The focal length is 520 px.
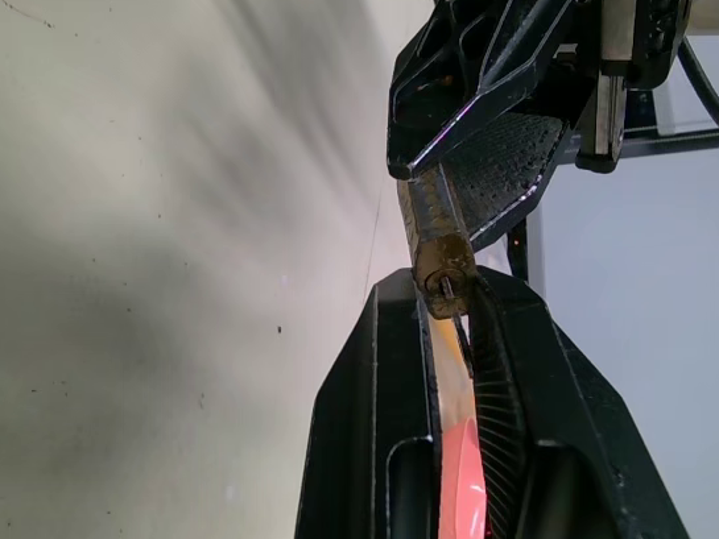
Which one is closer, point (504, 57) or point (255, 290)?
point (504, 57)

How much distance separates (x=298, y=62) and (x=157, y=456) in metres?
0.165

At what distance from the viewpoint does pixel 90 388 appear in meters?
0.111

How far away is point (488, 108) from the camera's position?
0.094m

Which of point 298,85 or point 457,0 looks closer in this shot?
point 457,0

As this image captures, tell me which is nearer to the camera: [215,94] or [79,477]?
[79,477]

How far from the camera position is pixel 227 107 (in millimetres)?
168

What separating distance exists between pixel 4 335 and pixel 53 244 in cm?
2.1

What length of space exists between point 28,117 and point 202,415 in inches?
3.31

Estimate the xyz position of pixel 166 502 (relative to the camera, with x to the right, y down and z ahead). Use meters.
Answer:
(-0.047, 0.057, 0.126)

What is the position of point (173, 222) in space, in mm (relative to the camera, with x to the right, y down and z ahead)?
(-50, -13, 140)

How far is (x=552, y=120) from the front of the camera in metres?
0.136

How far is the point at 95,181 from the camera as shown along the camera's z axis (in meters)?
0.119

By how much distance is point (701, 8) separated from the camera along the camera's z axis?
11.6 cm

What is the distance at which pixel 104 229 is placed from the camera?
0.119 metres

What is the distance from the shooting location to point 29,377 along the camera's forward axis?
10.0 cm

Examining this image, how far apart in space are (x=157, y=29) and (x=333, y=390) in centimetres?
12.3
